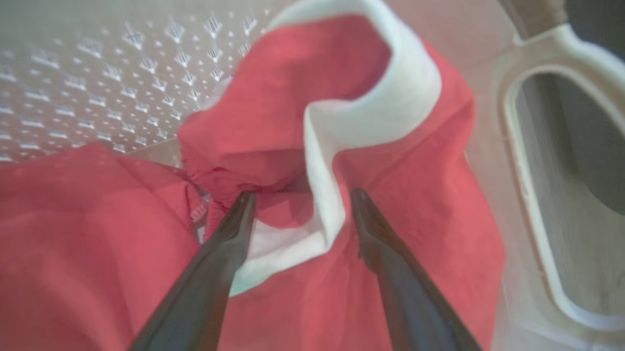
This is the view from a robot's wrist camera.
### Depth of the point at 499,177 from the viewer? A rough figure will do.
I'd say 311 millimeters.

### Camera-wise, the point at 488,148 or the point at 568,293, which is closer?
It looks like the point at 488,148 is nearer.

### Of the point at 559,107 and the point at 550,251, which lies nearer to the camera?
Closer: the point at 559,107

